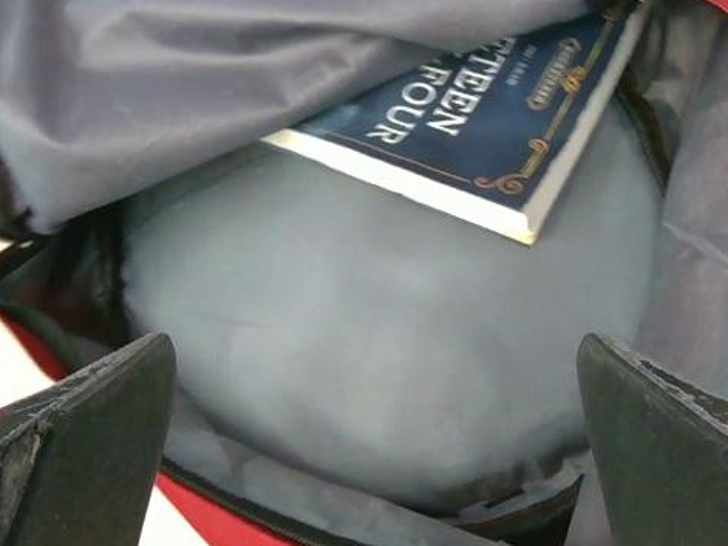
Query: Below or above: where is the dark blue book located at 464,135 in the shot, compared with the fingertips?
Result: above
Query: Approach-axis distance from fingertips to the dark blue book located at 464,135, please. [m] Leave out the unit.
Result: 0.133
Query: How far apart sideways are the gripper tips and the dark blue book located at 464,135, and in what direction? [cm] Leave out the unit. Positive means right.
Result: 3.3
